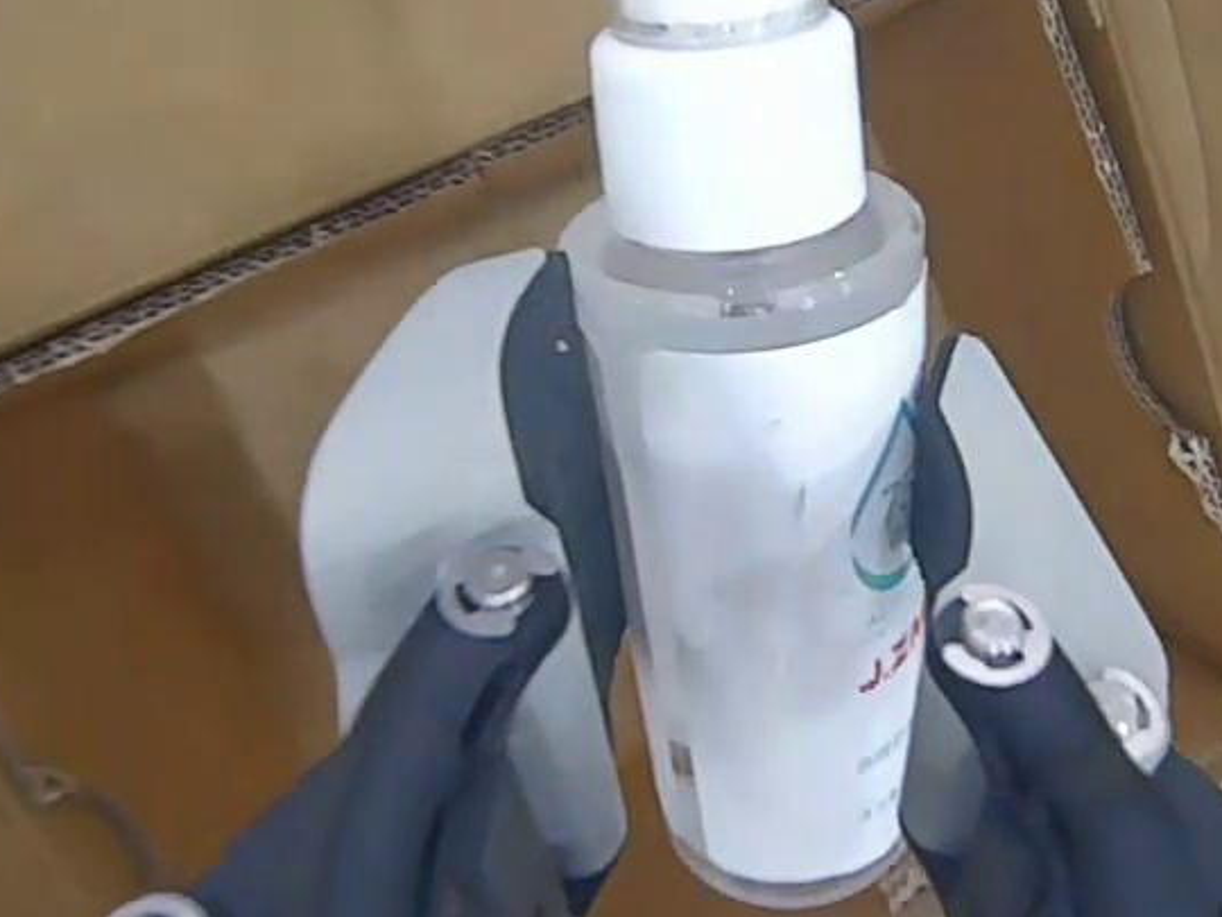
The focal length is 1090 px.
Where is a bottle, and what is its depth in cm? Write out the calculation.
Location: (754, 320)
Opposite edges: (582, 324), (921, 266)
Span in the image = sqrt((921 - 582)^2 + (324 - 266)^2) = 344 px
Physical span ≈ 3.5 cm
Distance = focal length * physical span / span in the image = 1090 * 3.5 / 344 = 11.1 cm
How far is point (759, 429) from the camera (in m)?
0.108
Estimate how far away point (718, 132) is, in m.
0.098
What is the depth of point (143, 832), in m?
0.265
